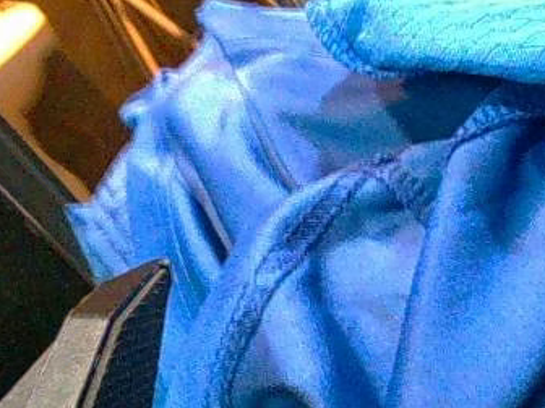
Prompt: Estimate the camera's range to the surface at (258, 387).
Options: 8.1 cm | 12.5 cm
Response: 12.5 cm

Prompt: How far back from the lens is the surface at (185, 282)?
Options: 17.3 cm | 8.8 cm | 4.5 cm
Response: 17.3 cm

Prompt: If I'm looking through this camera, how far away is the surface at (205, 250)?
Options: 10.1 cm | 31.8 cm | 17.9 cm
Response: 17.9 cm

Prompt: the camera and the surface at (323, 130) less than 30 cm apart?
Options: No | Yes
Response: Yes

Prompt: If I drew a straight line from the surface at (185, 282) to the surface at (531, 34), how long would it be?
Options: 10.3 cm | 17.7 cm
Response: 10.3 cm

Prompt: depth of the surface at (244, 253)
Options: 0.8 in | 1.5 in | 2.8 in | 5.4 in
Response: 5.4 in

